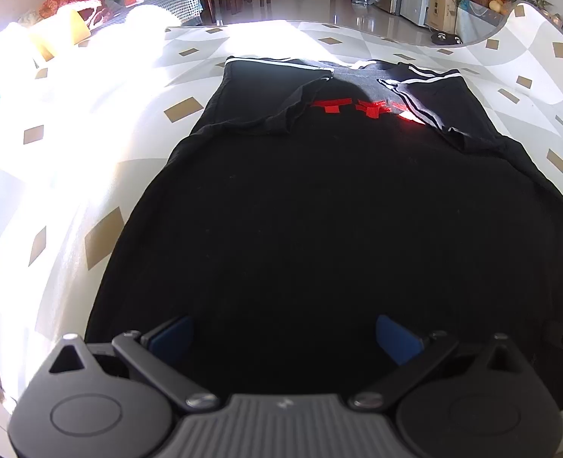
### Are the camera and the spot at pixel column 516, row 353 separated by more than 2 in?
Yep.

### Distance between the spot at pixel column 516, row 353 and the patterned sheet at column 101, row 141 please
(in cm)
Around 45.2 cm, point to point.

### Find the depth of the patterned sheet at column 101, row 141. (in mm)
The depth is 324 mm.

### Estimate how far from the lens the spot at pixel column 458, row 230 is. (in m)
Depth: 0.176 m.

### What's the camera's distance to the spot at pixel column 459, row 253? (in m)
Approximately 0.165 m.

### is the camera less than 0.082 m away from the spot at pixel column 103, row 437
Yep.

